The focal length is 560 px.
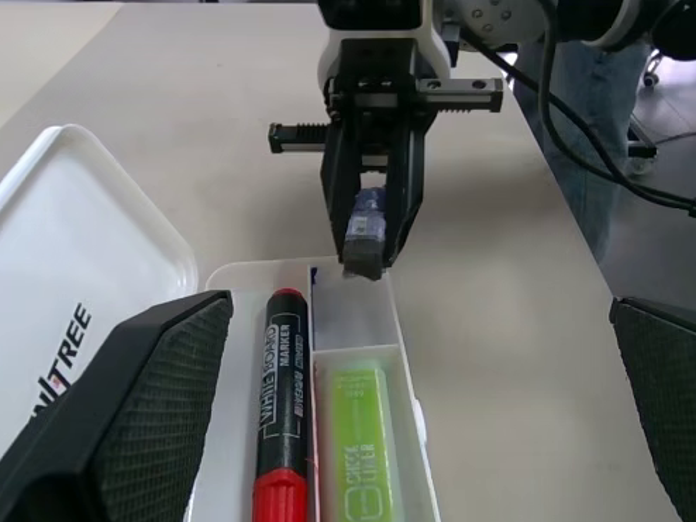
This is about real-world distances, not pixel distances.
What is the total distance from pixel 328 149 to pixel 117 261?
0.332ft

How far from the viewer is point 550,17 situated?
262mm

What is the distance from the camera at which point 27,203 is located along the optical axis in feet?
0.604

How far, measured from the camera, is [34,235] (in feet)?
0.598

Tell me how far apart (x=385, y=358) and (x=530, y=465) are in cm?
7.2

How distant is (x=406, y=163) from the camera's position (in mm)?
238

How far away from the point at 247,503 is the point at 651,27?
0.324 meters

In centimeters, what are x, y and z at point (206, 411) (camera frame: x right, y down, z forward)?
(-2.3, 2.4, 9.0)

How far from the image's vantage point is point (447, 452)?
0.223m

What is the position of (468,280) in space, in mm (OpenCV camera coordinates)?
(65, 11, 294)

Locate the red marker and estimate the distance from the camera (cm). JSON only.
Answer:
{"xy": [282, 460], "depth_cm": 19.5}

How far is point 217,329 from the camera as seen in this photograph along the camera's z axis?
9.7cm

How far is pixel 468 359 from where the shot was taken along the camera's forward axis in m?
0.256

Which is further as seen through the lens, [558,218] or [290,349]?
[558,218]

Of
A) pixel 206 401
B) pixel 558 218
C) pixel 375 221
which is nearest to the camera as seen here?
pixel 206 401

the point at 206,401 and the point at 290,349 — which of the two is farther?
the point at 290,349

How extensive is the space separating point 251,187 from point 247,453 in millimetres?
192

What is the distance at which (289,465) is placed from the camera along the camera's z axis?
0.194 meters
